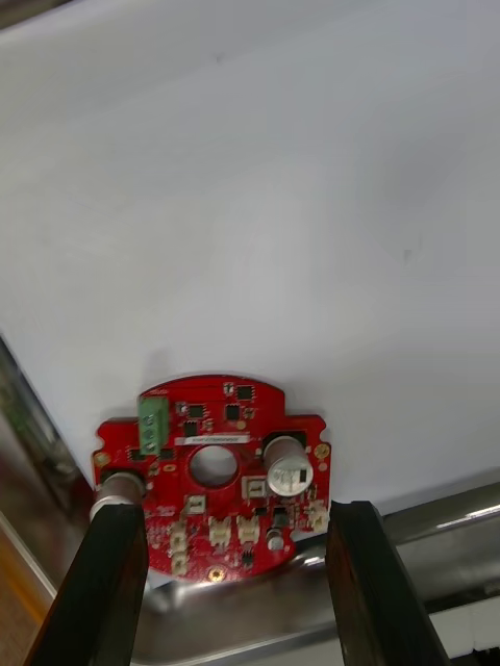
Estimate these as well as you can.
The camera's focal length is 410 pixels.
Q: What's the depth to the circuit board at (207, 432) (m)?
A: About 0.153 m.
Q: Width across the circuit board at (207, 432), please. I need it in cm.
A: Something like 9.1 cm.
